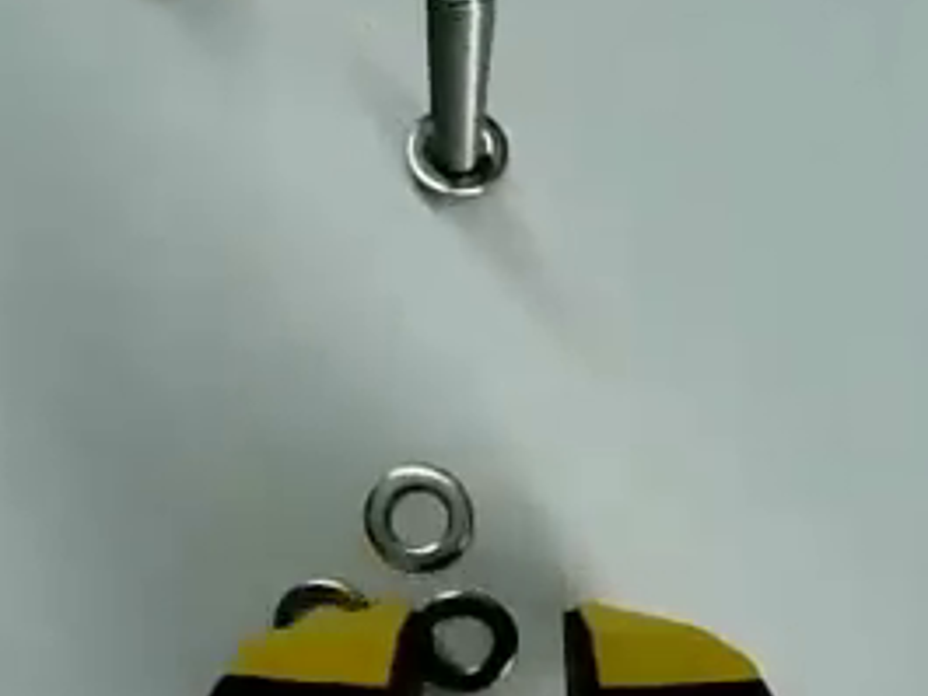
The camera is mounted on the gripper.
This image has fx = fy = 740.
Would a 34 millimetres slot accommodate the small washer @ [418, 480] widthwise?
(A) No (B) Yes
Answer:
B
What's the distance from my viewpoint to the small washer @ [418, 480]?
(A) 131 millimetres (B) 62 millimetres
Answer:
A
